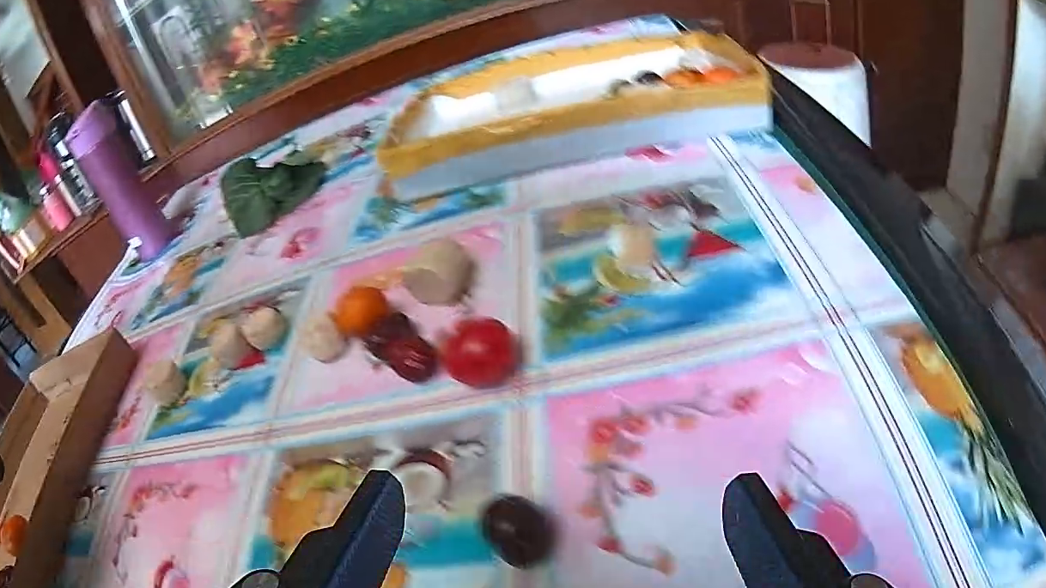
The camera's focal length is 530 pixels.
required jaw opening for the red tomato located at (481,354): 35 mm
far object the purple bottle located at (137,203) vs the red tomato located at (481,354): The purple bottle
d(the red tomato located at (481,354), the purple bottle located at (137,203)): 591 mm
